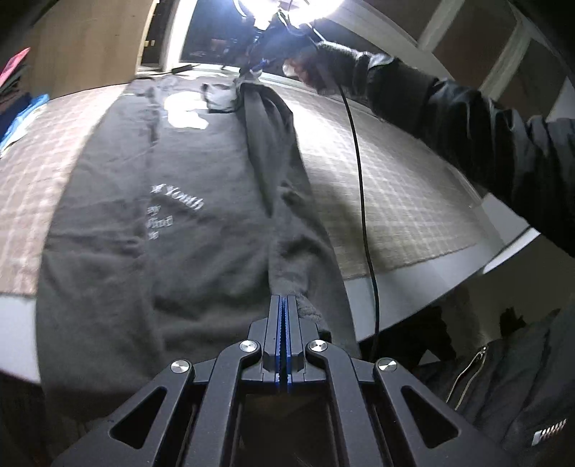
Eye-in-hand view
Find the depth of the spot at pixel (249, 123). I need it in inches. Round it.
around 12in
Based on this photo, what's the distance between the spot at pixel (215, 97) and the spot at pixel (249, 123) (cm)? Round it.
around 17cm
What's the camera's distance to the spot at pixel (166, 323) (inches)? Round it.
around 5in
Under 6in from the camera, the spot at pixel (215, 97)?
no
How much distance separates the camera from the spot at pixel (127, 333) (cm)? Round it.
around 11cm
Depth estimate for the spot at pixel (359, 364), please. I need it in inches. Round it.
around 3in
